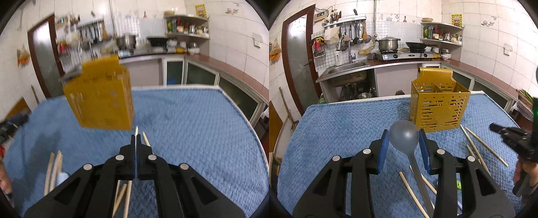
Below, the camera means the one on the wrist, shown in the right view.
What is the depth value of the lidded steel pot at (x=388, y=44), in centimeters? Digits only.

104.4

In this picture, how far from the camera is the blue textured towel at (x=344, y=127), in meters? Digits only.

0.296

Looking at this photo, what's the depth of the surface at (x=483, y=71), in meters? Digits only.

1.184

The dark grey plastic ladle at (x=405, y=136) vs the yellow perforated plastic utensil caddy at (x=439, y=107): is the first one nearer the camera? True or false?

true

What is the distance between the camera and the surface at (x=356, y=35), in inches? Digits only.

40.4

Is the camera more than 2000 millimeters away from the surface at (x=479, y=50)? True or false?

false

